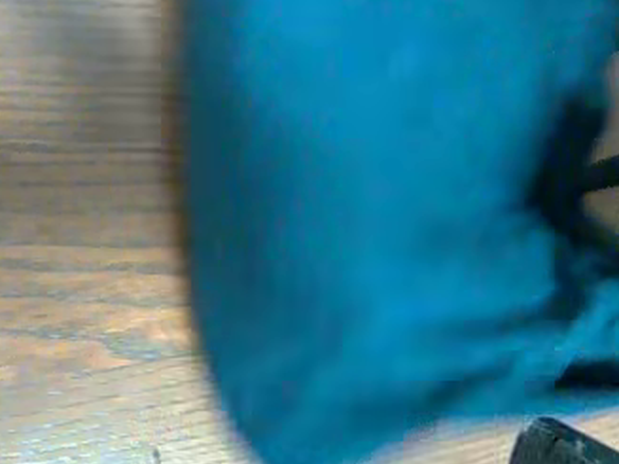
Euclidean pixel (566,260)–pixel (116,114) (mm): 231
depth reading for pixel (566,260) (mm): 326
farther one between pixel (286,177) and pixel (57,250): pixel (286,177)
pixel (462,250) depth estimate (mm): 306
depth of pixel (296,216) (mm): 275
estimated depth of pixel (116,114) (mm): 257
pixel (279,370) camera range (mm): 258
